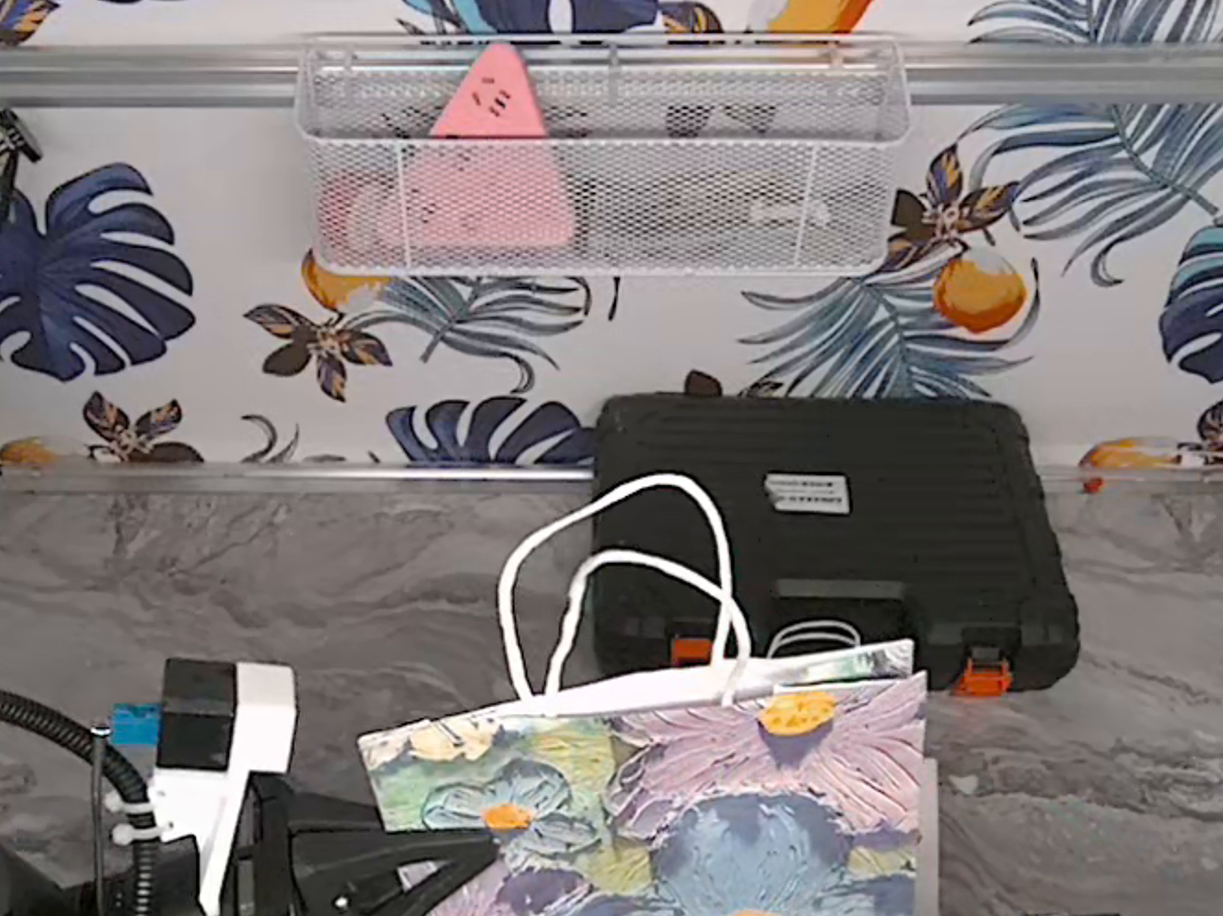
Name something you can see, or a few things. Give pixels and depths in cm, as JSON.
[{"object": "pink triangle item", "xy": [487, 178], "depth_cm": 90.8}]
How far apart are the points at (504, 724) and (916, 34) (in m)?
0.68
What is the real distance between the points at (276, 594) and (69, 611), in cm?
17.2
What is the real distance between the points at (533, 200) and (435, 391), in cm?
34.4
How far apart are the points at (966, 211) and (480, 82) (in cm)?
40.6
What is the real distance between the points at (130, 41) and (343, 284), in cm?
25.3
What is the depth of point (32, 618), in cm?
115.2
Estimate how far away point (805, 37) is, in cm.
94.7
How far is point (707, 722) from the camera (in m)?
0.50
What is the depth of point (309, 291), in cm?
113.1
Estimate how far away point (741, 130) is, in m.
1.04
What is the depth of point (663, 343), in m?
1.18
